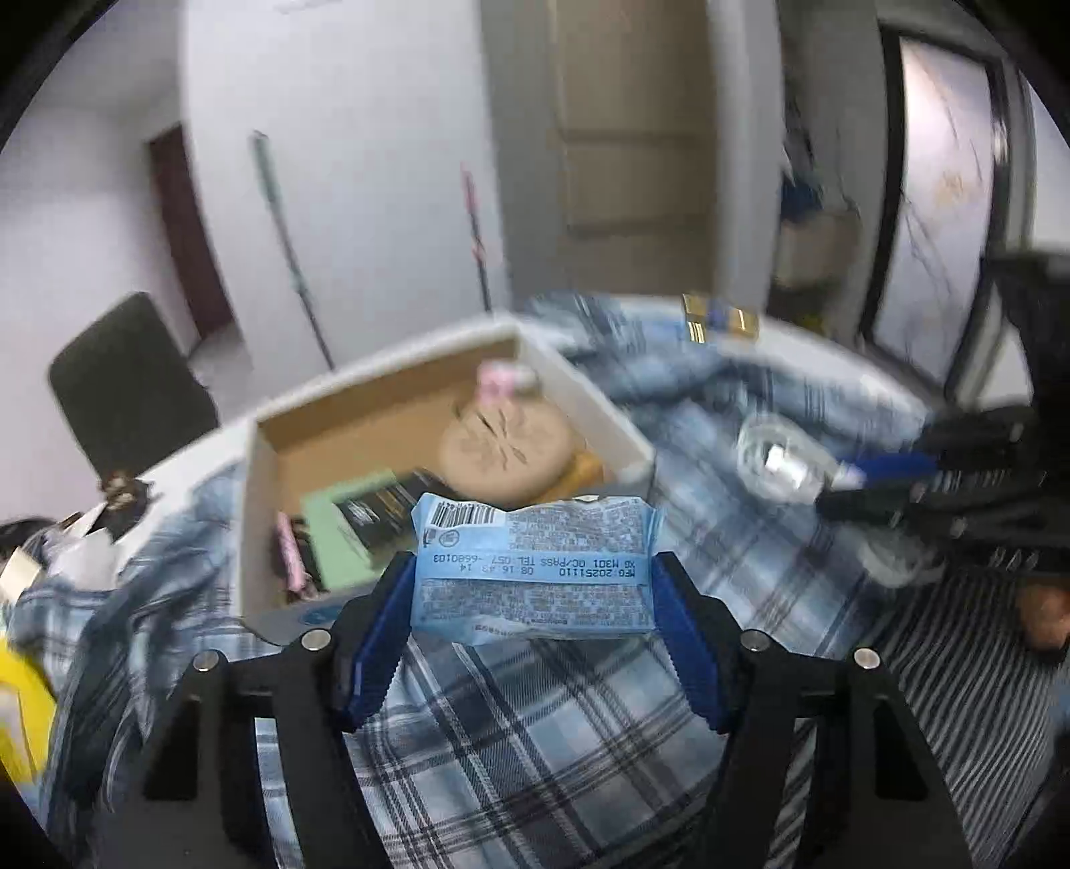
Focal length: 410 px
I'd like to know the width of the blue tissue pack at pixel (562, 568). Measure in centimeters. 3.7
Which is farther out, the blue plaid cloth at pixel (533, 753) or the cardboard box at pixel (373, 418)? cardboard box
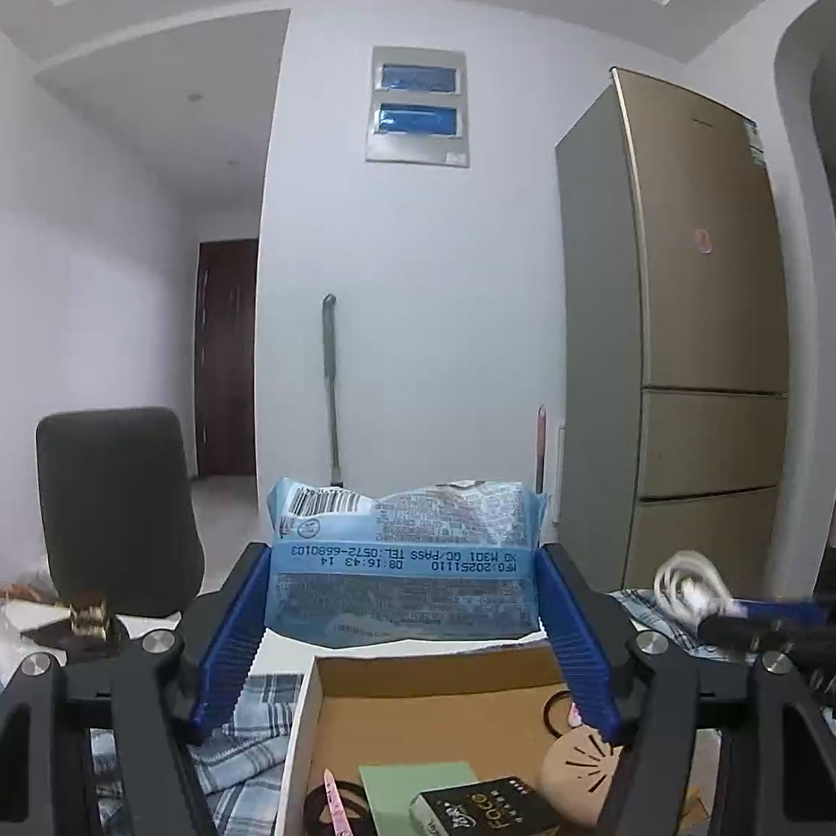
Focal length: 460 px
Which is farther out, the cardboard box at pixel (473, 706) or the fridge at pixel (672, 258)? fridge
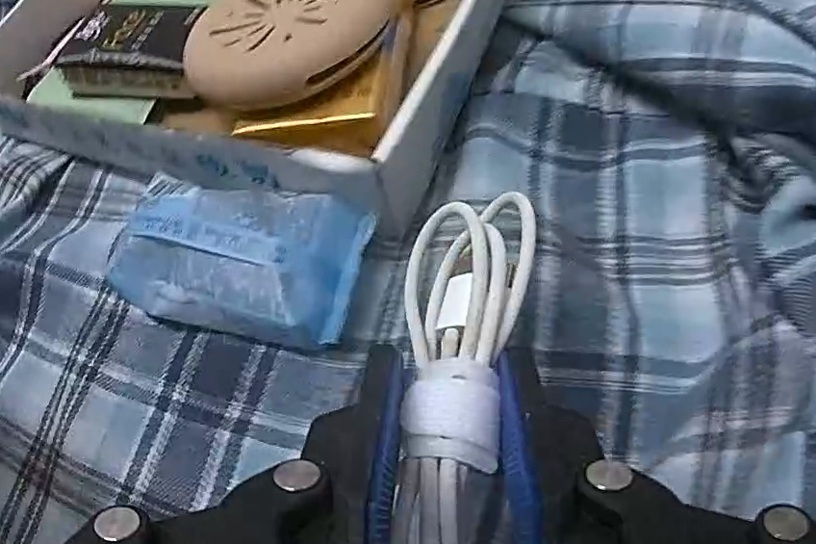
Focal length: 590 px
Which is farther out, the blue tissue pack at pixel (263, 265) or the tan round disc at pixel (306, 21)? tan round disc
